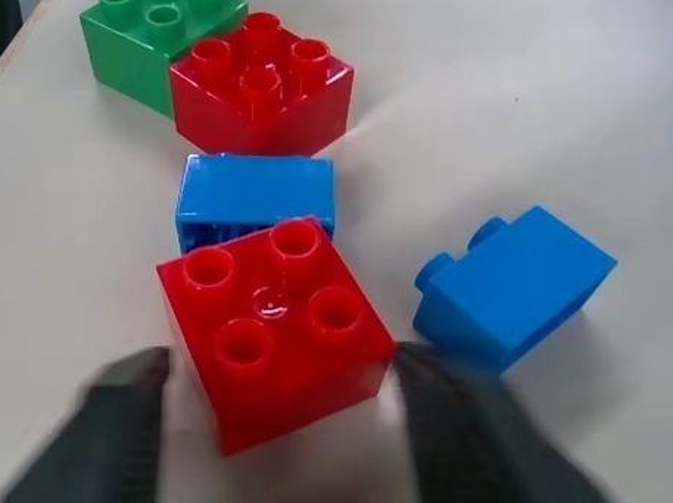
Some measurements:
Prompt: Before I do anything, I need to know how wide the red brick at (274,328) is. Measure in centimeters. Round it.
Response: 3 cm.

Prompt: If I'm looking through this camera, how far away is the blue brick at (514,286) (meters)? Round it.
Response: 0.10 m.

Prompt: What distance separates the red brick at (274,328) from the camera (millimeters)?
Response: 93 mm.

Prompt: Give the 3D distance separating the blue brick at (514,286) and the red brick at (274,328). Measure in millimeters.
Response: 44 mm.

